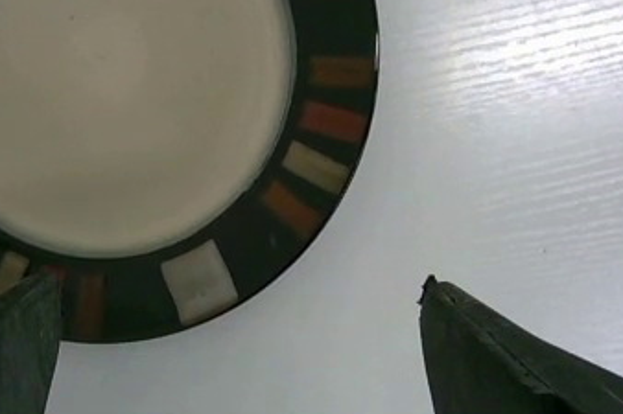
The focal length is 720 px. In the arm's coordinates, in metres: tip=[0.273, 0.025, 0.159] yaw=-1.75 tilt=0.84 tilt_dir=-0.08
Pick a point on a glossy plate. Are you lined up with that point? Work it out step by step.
Glossy plate: pixel (94, 4)
Spot straight below the gripper: (291, 239)
Offset right in the picture ≈ -0.081 m
Offset up in the picture ≈ 0.096 m
Picture right, in the arm's axes = (cos(yaw), sin(yaw)) = (cos(-1.75), sin(-1.75)) = (-0.178, -0.984)
Picture up, in the arm's axes = (-sin(yaw), cos(yaw)) = (0.984, -0.178)
Move = offset right × picture right + offset up × picture up = -0.081 × (-0.178, -0.984) + 0.096 × (0.984, -0.178) = (0.109, 0.063) m
Goal = tip + move = (0.273, 0.025) + (0.109, 0.063) = (0.382, 0.088) m
Distance to move = √(0.109² + 0.063²) = 0.126 m
Lined up (within 0.02 m)? 0.126 ≥ 0.02, so no
